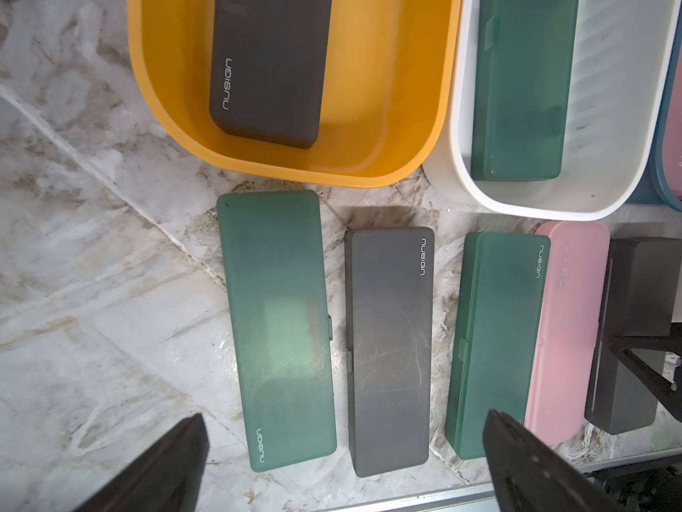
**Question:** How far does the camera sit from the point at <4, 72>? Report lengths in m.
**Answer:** The point at <4, 72> sits about 0.178 m away.

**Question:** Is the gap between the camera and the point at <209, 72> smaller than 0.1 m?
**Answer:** No

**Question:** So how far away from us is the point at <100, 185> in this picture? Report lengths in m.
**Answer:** 0.194 m.

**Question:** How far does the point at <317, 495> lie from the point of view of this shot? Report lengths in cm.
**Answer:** The depth is 25.6 cm.

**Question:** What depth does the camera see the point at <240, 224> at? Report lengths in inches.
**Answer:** Close to 7.6 in.

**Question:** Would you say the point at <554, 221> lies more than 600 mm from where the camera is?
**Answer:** No

